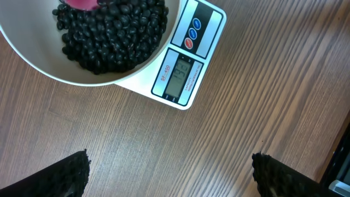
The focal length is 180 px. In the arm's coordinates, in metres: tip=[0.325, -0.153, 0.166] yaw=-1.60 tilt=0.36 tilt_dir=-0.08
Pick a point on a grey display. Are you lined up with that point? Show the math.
Grey display: pixel (180, 74)
Where the gripper would land: (172, 110)
Error right in the picture: about 0.010 m
Error up in the picture: about 0.054 m
Picture right, in the arm's axes = (cos(yaw), sin(yaw)) = (cos(-1.60), sin(-1.60)) = (-0.029, -1.000)
Picture up, in the arm's axes = (-sin(yaw), cos(yaw)) = (1.000, -0.029)
Move = error right * picture right + error up * picture up = 0.010 * (-0.029, -1.000) + 0.054 * (1.000, -0.029) = (0.054, -0.012) m
Goal = tip + move = (0.325, -0.153) + (0.054, -0.012) = (0.379, -0.165) m
Distance to move = sqrt(0.054^2 + (-0.012)^2) = 0.055 m
Lined up (within 0.02 m)? 0.055 >= 0.02, so no
